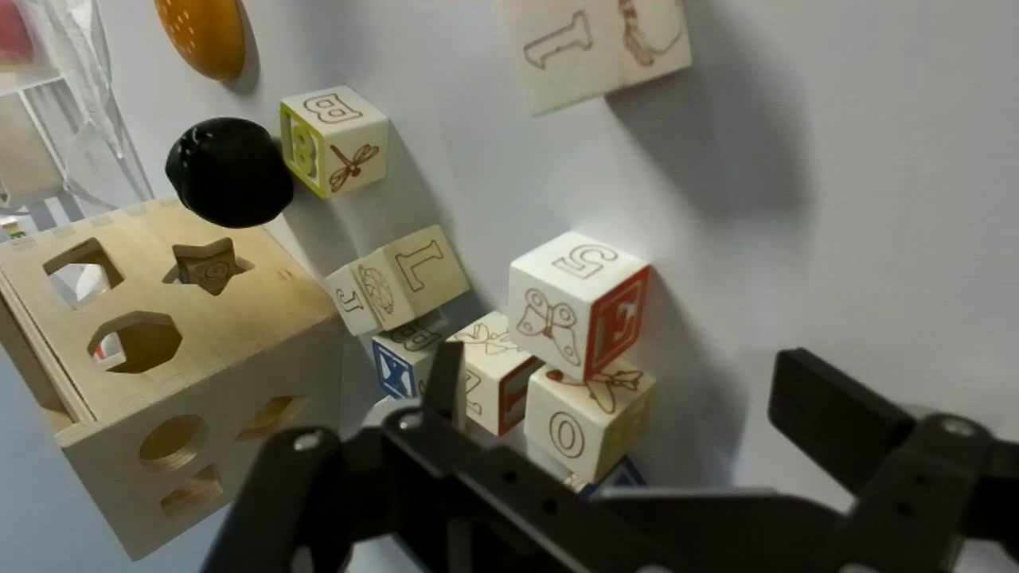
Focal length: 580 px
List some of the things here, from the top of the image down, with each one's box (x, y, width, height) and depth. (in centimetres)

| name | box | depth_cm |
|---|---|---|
| wooden alphabet block | [498, 0, 194, 115] | 13.1 |
| orange toy food | [155, 0, 90, 80] | 28.8 |
| clear plastic bag | [21, 0, 131, 209] | 47.5 |
| wooden alphabet block | [280, 86, 109, 112] | 22.2 |
| black round object | [166, 118, 127, 110] | 28.6 |
| wooden shape sorter box | [0, 199, 343, 360] | 34.5 |
| wooden alphabet block | [354, 225, 116, 104] | 22.7 |
| wooden alphabet block | [508, 232, 142, 148] | 16.3 |
| wooden alphabet block | [323, 262, 58, 73] | 26.1 |
| wooden alphabet block | [449, 312, 92, 123] | 20.5 |
| wooden alphabet block | [372, 313, 78, 86] | 24.8 |
| wooden alphabet block | [524, 360, 132, 122] | 18.0 |

